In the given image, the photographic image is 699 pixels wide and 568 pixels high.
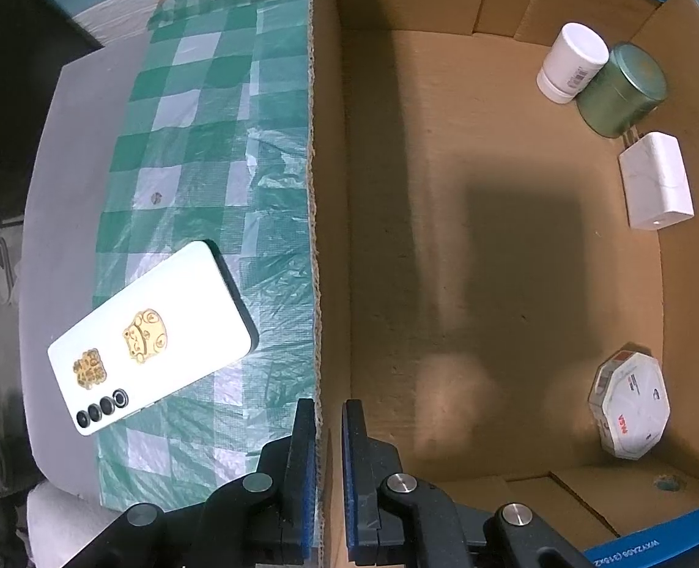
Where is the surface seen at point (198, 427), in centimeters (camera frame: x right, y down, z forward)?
(-9.2, 8.7, 20.3)

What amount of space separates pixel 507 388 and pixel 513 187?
11.7 centimetres

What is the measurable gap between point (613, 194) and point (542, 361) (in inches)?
4.82

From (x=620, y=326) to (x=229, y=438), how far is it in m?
0.253

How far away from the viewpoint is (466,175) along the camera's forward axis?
20.5cm

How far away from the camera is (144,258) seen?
8.45 inches

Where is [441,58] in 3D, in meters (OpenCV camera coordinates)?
(0.063, -0.151, 0.212)

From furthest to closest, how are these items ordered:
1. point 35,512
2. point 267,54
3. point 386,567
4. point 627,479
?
1. point 35,512
2. point 267,54
3. point 627,479
4. point 386,567

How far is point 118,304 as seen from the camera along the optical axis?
209 mm

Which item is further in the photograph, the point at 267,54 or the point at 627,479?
the point at 267,54

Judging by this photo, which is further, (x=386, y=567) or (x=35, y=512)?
(x=35, y=512)

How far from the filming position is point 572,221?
0.654ft

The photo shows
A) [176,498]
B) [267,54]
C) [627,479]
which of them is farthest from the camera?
[267,54]

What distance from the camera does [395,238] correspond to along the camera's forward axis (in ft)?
0.670

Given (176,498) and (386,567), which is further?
(176,498)

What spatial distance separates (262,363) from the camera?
0.672 feet

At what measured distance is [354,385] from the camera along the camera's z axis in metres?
0.197

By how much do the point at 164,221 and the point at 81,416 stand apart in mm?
151

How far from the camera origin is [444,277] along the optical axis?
0.201 metres

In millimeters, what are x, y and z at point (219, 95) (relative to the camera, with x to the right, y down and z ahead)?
(-86, -130, 222)

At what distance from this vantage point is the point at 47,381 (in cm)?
21.2

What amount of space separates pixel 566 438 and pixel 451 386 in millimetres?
86

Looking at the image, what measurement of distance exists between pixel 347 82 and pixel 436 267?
12.8 centimetres
